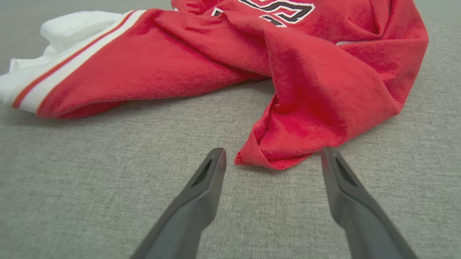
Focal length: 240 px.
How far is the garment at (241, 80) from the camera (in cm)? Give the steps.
Real span ≈ 26.6 cm
Edge pixels: (21, 108), (422, 58)
Span in pixels = sqrt((422 - 21)^2 + (108 - 58)^2) = 404 px
Depth = focal length * real span / span in pixels = 240 * 26.6 / 404 = 15.8 cm
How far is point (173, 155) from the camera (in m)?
0.15
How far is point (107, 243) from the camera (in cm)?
12.1
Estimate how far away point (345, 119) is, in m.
0.14
